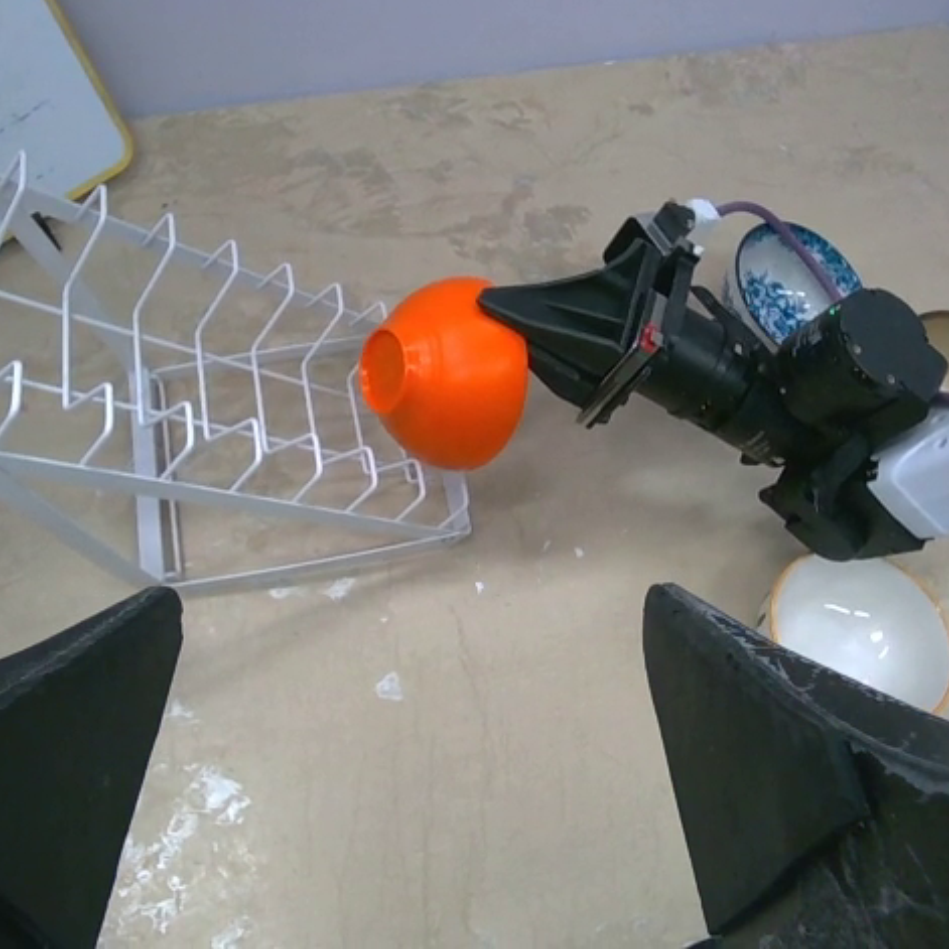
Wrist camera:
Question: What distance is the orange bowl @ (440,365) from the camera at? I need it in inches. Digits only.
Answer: 15.5

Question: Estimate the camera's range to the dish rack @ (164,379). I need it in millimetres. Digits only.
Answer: 549

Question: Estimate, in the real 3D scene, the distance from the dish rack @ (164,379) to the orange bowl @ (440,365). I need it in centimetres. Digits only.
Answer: 25.0

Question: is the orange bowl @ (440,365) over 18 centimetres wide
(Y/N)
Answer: N.

